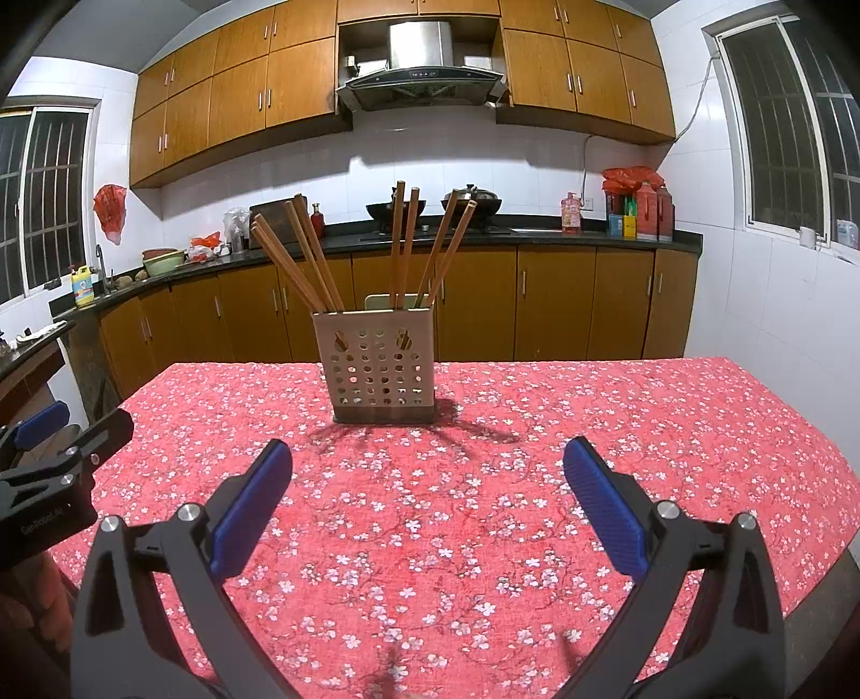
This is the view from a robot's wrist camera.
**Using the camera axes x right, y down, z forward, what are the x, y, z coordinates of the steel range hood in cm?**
[-2.9, -133.5, 117.9]

